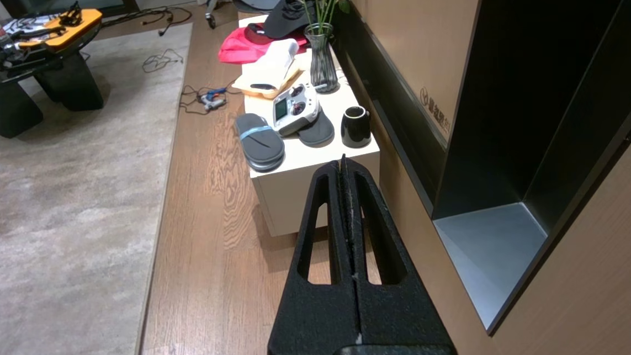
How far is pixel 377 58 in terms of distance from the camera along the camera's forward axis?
113.0 cm

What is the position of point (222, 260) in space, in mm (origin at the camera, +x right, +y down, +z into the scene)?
(-343, 299, 1279)

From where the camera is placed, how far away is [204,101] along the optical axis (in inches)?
78.66

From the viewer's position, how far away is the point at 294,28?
1459mm

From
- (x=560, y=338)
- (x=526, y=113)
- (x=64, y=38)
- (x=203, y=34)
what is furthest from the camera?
(x=203, y=34)

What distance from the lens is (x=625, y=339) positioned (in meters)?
0.387

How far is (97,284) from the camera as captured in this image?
125.3 cm

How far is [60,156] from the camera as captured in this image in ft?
5.911

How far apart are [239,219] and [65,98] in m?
1.452

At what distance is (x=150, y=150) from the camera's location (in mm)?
1761

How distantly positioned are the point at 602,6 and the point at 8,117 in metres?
2.527

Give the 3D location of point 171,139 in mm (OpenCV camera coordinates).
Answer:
(-740, -193, 1802)

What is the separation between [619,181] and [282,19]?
146.4 cm

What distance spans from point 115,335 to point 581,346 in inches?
48.14

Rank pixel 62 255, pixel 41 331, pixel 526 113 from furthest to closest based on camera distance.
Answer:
pixel 62 255, pixel 41 331, pixel 526 113

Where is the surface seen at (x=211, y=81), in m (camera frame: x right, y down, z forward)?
(-0.643, -0.587, 2.166)

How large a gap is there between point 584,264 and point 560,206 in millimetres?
433

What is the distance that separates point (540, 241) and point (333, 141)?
0.580 meters

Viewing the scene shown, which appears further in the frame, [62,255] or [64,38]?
[64,38]

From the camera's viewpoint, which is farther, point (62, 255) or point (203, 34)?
point (203, 34)

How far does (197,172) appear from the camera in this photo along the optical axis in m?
1.617

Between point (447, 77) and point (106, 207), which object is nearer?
point (447, 77)

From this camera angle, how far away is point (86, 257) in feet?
4.415
